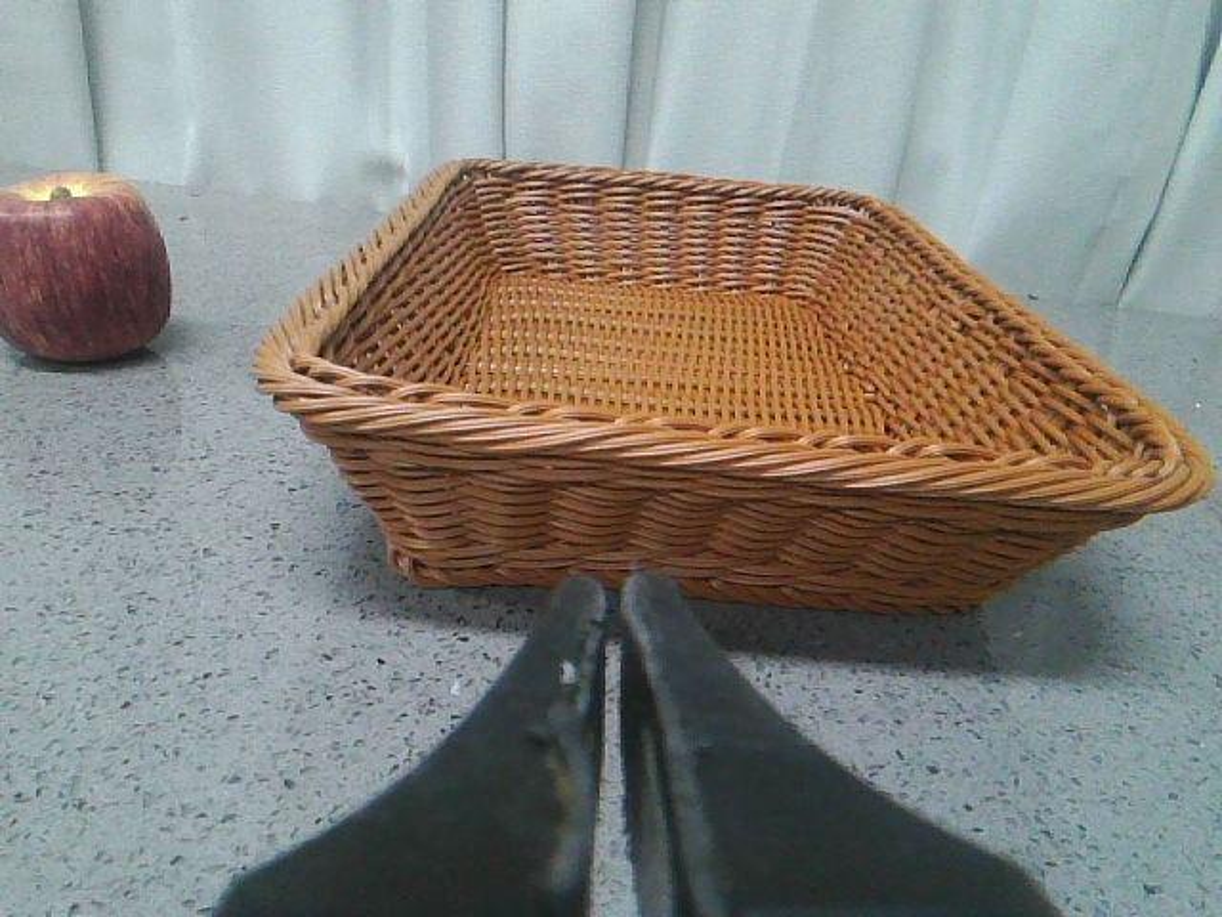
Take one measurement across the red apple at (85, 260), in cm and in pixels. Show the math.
True size: about 7.4 cm
Opposite edges: (85, 172), (85, 362)
Size in the image = 362 - 172 = 190 px
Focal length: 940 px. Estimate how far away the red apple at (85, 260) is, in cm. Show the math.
Distance from the camera = focal length * true size / size in the image = 940 * 7.4 / 190 = 36.6 cm
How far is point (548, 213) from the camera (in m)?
0.51
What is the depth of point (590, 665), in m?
0.09
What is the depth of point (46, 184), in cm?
36.4
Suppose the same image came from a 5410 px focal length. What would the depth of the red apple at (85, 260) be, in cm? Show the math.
Distance from the camera = focal length * true size / size in the image = 5410 * 7.4 / 190 = 210.7 cm
